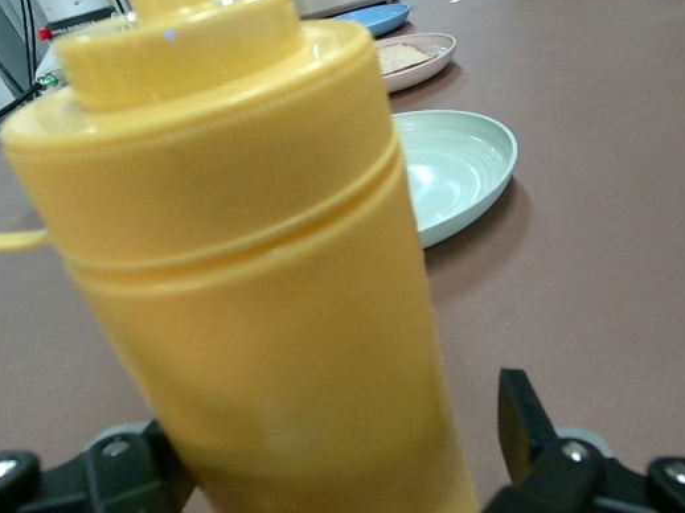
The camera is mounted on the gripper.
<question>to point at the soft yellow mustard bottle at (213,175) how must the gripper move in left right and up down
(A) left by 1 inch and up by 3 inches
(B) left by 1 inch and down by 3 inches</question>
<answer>(A)</answer>
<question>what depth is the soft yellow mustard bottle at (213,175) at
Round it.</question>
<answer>3 inches.</answer>
